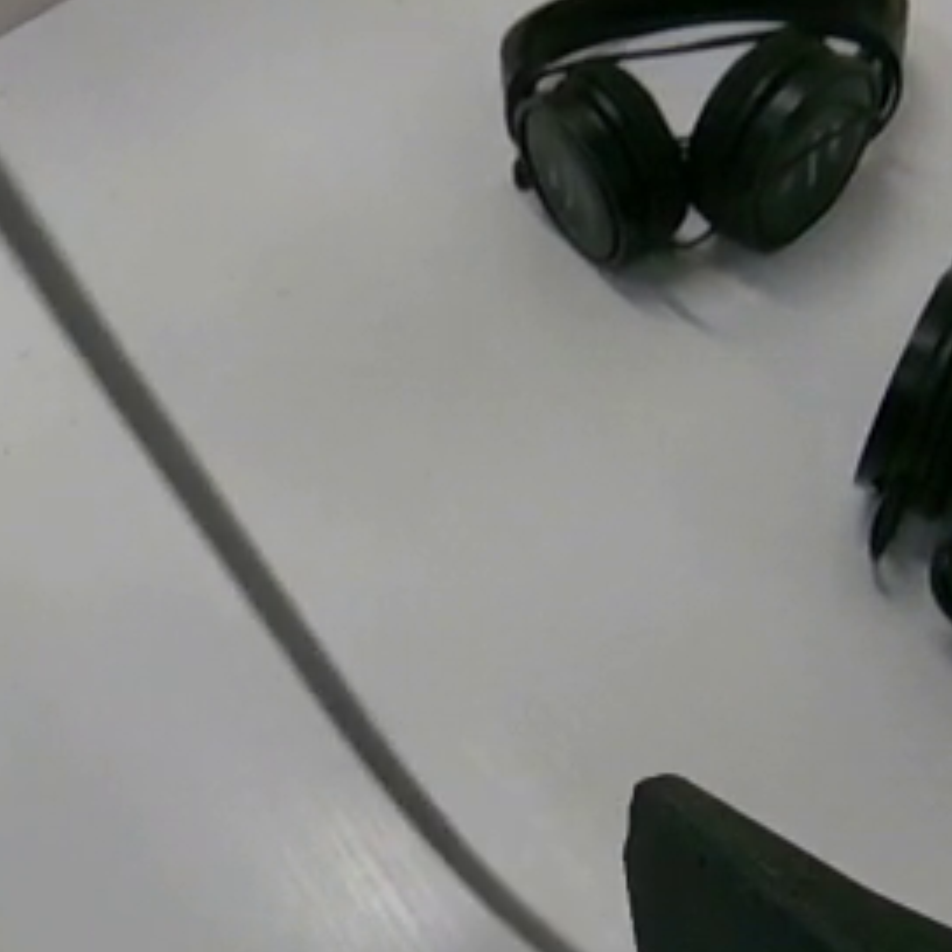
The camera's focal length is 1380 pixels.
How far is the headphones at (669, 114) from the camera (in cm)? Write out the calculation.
Actual size ~ 13.2 cm
Opposite edges: (514, 129), (897, 93)
Size in pixels = sqrt((897 - 514)**2 + (129 - 93)**2) = 385 px
Distance from the camera = focal length * actual size / size in pixels = 1380 * 13.2 / 385 = 47.3 cm
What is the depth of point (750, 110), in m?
0.45
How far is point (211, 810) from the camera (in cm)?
42.1
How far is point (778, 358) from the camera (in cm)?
46.1
